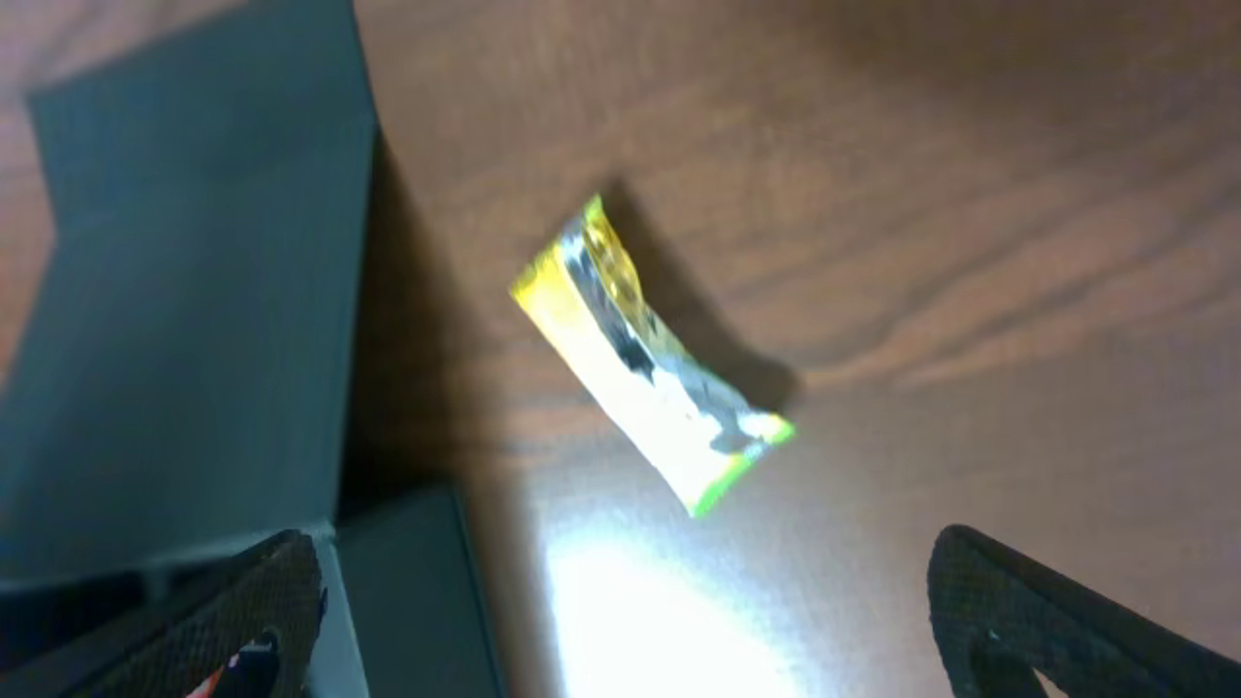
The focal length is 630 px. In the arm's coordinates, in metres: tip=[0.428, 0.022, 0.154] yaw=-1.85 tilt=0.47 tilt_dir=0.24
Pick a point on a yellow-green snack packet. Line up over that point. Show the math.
Yellow-green snack packet: pixel (687, 417)
Where the gripper would land: (706, 436)
Gap right in the picture ≈ -0.007 m
Gap up in the picture ≈ 0.006 m
Picture right, in the arm's axes = (cos(yaw), sin(yaw)) = (cos(-1.85), sin(-1.85)) = (-0.276, -0.961)
Picture up, in the arm's axes = (-sin(yaw), cos(yaw)) = (0.961, -0.276)
Move = gap right × picture right + gap up × picture up = -0.007 × (-0.276, -0.961) + 0.006 × (0.961, -0.276) = (0.008, 0.005) m
Goal = tip + move = (0.428, 0.022) + (0.008, 0.005) = (0.436, 0.027) m
Length of the move = √(0.008² + 0.005²) = 0.009 m
Already lined up (within 0.02 m)? 0.009 < 0.02, so yes
